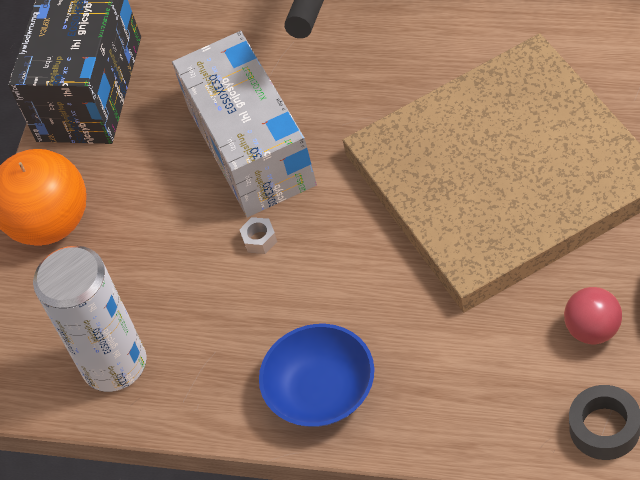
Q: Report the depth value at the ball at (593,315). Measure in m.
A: 1.18 m.
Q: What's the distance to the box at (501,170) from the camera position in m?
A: 1.28 m.
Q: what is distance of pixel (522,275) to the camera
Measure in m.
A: 1.24 m.
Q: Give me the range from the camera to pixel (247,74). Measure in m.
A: 1.32 m.
